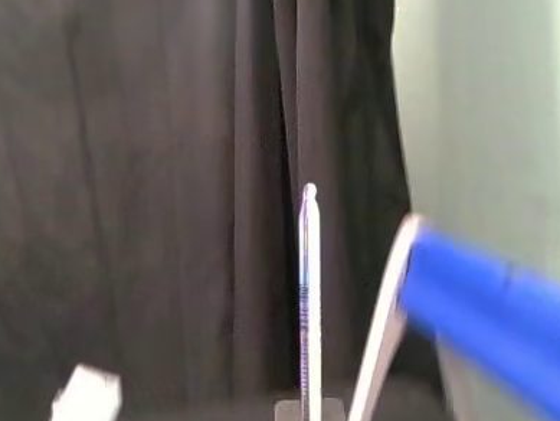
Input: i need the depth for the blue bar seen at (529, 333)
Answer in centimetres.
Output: 34
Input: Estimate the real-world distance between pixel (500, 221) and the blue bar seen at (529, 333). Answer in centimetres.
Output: 72
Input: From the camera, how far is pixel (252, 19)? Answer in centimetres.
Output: 100
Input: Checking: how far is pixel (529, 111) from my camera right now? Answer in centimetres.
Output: 90
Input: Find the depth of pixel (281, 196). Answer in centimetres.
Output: 104
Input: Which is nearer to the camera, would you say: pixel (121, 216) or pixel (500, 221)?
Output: pixel (500, 221)
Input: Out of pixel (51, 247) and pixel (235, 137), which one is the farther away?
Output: pixel (51, 247)
